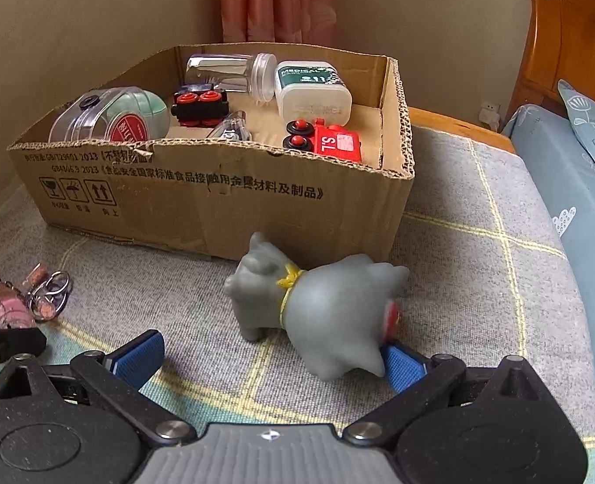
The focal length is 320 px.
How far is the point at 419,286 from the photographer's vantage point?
0.185 meters

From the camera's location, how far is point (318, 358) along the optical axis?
0.408 feet

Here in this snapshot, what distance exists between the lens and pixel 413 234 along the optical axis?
8.51 inches

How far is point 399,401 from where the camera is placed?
0.220ft

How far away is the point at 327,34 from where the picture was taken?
857mm

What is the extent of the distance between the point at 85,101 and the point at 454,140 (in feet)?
1.146

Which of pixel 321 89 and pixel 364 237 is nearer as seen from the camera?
pixel 364 237

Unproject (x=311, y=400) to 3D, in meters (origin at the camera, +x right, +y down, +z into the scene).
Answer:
(0.008, 0.072, 0.138)

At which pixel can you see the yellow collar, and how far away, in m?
(288, 288), 0.137 m

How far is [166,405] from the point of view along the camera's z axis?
130 millimetres

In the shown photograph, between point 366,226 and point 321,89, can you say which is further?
point 321,89

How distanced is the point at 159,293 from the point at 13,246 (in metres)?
0.154

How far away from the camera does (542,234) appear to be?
0.226 meters

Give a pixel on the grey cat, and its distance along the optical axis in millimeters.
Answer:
(316, 310), 125 millimeters

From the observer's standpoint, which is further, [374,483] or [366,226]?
[366,226]

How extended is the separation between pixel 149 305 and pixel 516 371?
0.175m

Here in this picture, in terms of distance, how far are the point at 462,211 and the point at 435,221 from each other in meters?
0.033

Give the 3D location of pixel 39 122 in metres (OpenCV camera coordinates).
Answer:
(-0.189, -0.094, 0.175)

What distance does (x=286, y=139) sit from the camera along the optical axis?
0.203m

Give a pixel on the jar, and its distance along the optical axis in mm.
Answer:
(233,71), 304 mm
